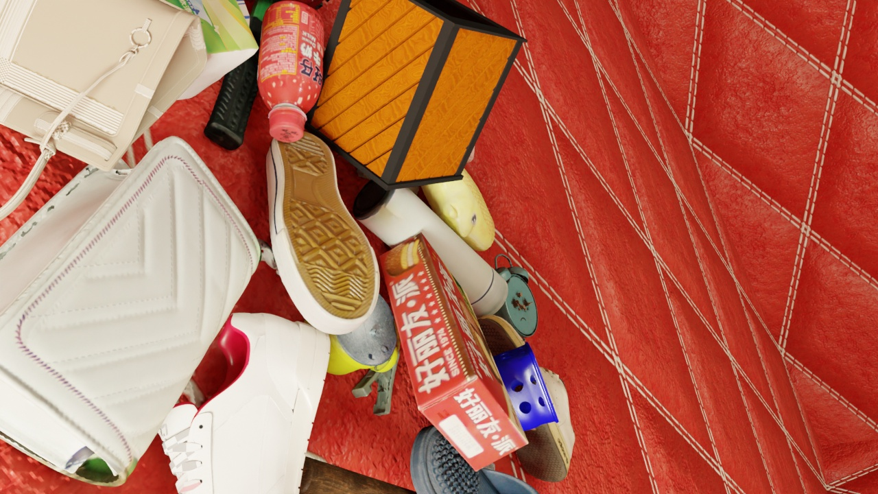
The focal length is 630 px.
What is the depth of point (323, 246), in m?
0.534
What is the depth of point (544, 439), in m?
0.778
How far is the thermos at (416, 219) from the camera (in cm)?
76.2
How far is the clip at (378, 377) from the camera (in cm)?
65.5
